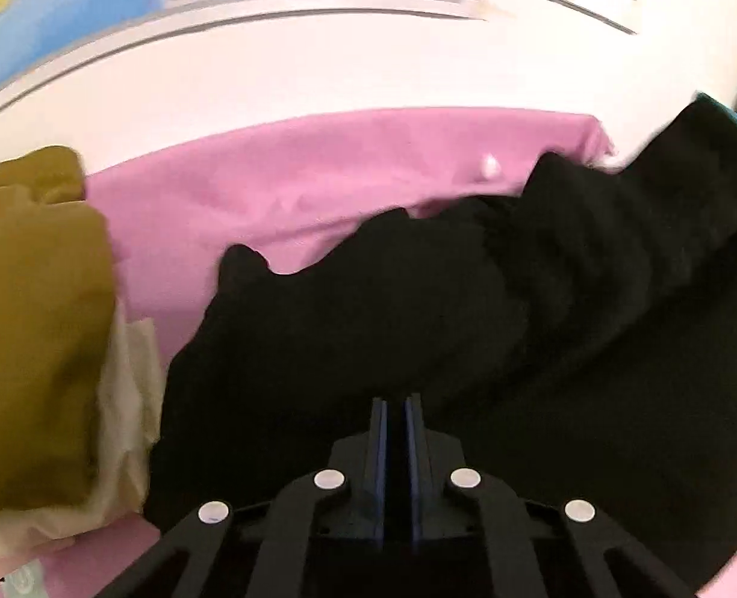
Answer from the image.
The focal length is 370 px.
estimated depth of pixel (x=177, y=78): 0.220 metres
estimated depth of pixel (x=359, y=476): 0.080 metres
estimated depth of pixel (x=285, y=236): 0.274 metres
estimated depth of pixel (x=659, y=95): 0.405 metres
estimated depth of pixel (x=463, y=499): 0.068 metres
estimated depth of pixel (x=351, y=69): 0.275 metres
